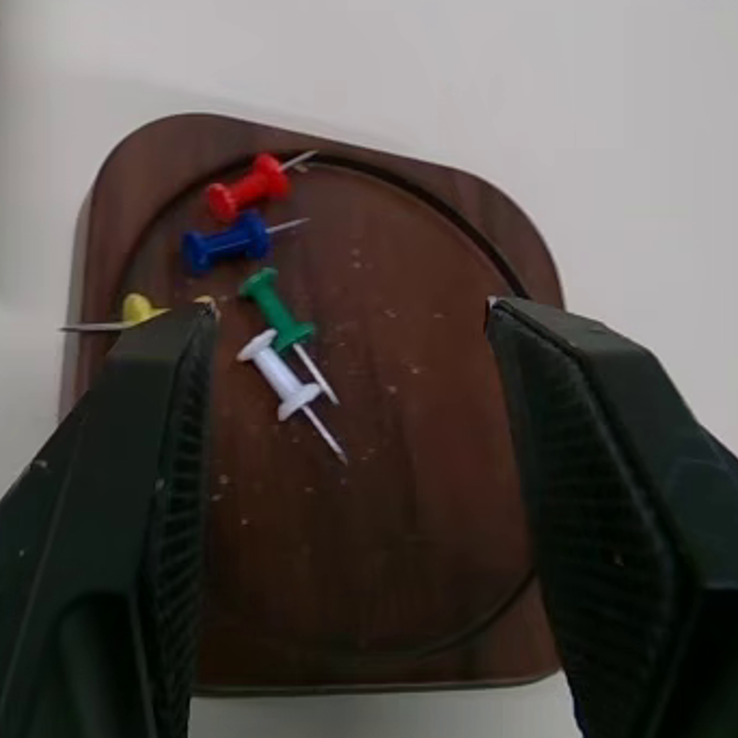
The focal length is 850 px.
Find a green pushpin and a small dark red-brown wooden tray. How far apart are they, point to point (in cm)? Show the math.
Green pushpin: pixel (294, 333), depth ~ 14.7 cm
Small dark red-brown wooden tray: pixel (376, 575), depth ~ 13.6 cm
Gap across the image ~ 4.0 cm
Depth gap = 14.7 - 13.6 = 1.1 cm
Straight-line distance = sqrt(gap across the image**2 + depth gap**2) = sqrt(4.0**2 + 1.1**2) = 4.1 cm
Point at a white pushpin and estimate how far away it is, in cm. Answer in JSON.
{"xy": [294, 393], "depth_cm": 14.4}
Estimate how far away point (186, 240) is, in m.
0.141
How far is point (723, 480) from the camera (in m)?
0.064
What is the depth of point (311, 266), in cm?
15.6
